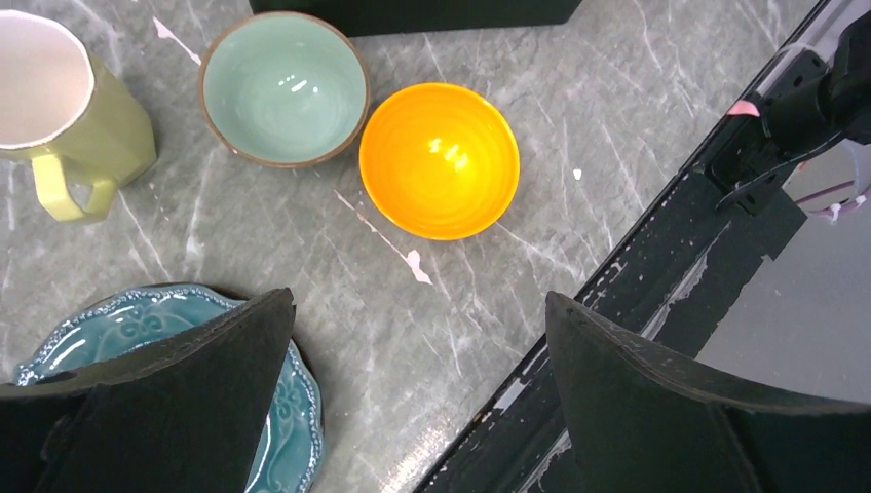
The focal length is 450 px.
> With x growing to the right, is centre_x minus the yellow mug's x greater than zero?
Yes
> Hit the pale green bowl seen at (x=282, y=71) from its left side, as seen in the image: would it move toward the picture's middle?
Yes
